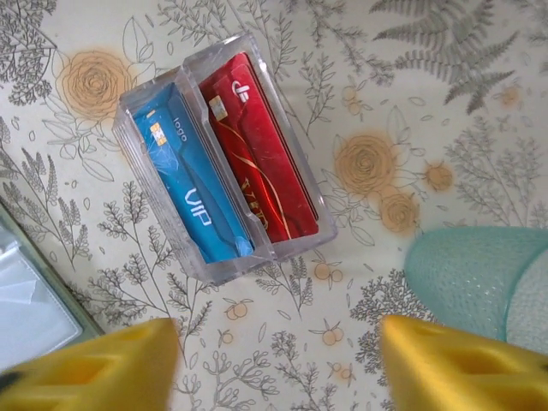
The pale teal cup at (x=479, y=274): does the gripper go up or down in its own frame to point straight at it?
down
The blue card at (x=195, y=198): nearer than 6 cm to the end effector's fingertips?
no
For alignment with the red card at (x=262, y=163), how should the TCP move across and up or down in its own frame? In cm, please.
left: 0.7 cm / up: 2.1 cm
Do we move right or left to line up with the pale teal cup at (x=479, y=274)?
right
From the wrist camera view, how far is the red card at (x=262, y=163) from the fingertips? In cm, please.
9.0 cm
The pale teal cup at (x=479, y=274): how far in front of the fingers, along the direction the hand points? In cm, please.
5.8 cm
